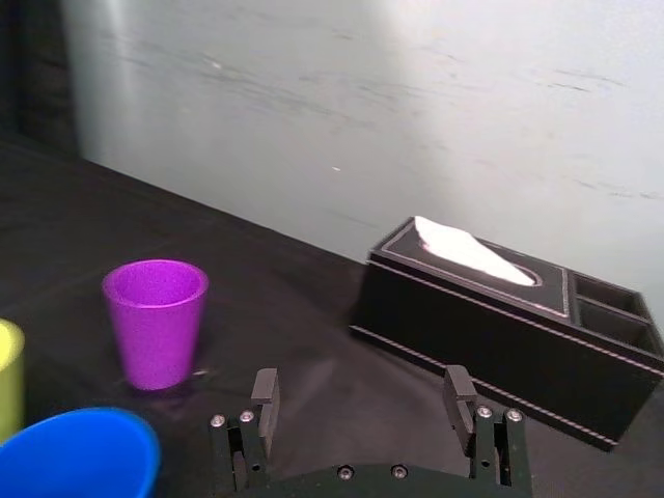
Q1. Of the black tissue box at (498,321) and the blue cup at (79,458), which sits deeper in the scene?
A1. The black tissue box

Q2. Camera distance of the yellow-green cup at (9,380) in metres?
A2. 0.208 m

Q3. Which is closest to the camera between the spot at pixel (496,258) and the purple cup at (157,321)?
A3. The purple cup at (157,321)

